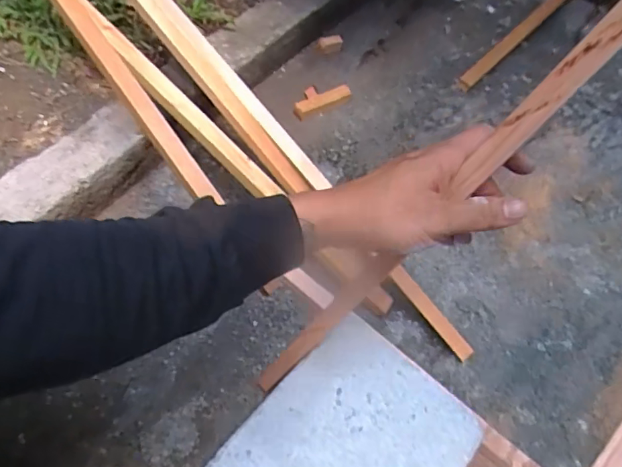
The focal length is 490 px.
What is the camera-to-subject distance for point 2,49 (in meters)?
0.763

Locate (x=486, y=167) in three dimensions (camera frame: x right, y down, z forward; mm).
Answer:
(125, -47, 366)

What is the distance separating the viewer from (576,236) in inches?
32.15

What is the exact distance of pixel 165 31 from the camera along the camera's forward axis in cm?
64.7

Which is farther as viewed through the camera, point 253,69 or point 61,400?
point 253,69

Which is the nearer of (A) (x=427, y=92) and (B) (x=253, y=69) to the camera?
(B) (x=253, y=69)

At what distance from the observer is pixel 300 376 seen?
532 mm

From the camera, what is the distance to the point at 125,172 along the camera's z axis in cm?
70.8

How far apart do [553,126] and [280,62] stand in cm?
52.4

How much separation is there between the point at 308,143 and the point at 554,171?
0.430 m

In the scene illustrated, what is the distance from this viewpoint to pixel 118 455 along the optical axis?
542mm

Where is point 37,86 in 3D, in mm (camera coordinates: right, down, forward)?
(-426, -229, 741)

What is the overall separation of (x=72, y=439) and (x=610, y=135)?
100.3 cm

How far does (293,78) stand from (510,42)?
0.457 metres

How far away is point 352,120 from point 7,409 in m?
0.692

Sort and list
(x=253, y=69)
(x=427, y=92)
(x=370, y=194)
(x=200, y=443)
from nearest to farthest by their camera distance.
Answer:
(x=370, y=194) → (x=200, y=443) → (x=253, y=69) → (x=427, y=92)

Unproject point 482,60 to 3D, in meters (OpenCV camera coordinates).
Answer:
(0.337, -0.342, 1.007)

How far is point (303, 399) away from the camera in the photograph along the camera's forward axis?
516 millimetres

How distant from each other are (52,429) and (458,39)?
3.426ft

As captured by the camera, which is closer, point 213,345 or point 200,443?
point 200,443

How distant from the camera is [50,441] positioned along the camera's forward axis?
0.538 m

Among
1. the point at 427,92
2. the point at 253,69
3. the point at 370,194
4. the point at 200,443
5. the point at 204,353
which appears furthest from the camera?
the point at 427,92

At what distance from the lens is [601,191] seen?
34.46 inches
